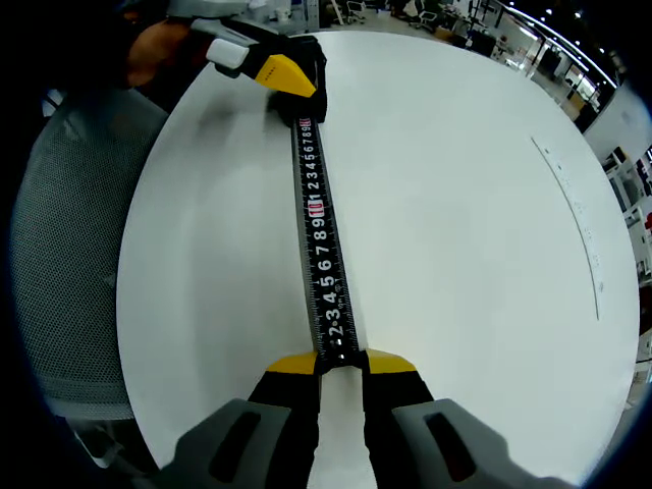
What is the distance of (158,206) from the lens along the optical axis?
0.166m

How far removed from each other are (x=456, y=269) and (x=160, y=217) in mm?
268

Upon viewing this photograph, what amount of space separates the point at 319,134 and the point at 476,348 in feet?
0.699

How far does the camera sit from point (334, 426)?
0.110m

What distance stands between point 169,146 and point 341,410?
33.7cm

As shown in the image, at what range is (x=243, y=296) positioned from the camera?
5.44 inches

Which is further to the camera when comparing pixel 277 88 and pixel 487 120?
pixel 487 120

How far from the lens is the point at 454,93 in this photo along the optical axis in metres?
0.224

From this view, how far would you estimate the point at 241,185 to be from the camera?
6.57 inches

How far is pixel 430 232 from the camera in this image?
0.497 ft

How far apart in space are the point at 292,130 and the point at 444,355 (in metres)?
0.221

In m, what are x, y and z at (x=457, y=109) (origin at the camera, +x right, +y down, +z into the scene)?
(0.165, -0.188, 0.208)

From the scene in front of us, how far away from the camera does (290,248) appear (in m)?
0.149

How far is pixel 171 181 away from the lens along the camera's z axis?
6.89 inches

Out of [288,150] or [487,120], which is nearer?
[288,150]

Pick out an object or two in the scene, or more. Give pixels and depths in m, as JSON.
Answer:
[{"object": "case", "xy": [318, 90], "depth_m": 0.155}, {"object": "dark numbered blade", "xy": [323, 246], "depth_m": 0.131}]

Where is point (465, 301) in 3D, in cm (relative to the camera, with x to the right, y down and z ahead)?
(9.6, 3.7, 13.5)

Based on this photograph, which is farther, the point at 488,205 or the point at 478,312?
the point at 488,205
